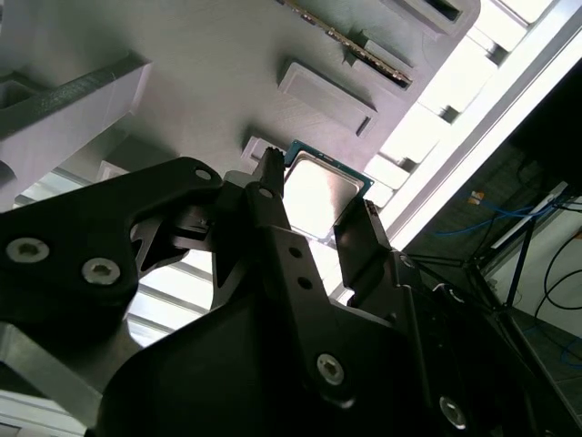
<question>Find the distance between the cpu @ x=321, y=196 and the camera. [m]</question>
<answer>0.151</answer>
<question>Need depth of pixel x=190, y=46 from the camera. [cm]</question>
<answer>19.6</answer>
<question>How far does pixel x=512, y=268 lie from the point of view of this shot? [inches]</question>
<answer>47.9</answer>
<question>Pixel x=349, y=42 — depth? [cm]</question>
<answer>17.1</answer>
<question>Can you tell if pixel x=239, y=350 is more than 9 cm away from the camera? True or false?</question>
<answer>False.</answer>
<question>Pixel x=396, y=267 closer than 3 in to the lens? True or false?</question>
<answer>False.</answer>
